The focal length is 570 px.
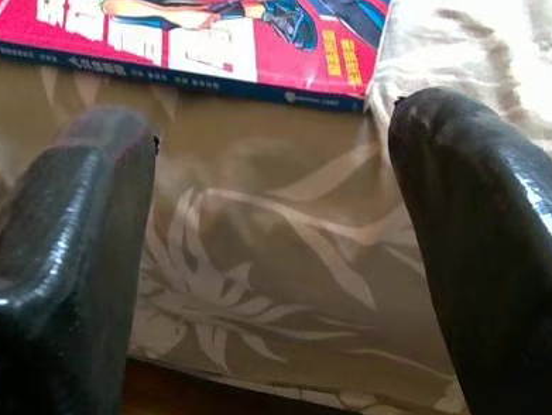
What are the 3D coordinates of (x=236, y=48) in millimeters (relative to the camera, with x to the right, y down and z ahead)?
(-20, -77, 271)

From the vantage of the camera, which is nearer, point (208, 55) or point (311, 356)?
point (208, 55)

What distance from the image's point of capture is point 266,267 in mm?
281

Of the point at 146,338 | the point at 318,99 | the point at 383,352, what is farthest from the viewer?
the point at 146,338

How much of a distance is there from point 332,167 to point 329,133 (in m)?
0.016

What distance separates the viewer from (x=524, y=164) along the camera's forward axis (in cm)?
6.6

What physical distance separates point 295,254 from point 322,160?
4.7 centimetres

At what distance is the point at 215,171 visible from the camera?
0.271 m

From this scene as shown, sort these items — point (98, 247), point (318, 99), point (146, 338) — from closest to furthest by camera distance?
point (98, 247) → point (318, 99) → point (146, 338)

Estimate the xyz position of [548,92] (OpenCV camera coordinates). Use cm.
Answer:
(12.4, -5.2, 25.7)

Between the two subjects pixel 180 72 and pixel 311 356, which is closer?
pixel 180 72

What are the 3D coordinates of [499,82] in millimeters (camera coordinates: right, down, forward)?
(104, -58, 262)

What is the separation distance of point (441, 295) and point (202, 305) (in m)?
0.257

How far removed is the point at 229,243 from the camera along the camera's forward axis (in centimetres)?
27.8

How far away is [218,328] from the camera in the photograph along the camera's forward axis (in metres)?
0.353

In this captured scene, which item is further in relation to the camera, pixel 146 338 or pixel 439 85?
pixel 146 338

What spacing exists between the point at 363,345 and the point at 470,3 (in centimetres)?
19.1

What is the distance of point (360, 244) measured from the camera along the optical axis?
0.259 m

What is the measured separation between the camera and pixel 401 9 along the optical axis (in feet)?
0.938

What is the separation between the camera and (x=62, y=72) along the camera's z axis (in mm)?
286

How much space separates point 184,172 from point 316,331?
119 millimetres

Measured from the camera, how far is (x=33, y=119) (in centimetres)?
28.9

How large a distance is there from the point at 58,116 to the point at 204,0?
0.313ft
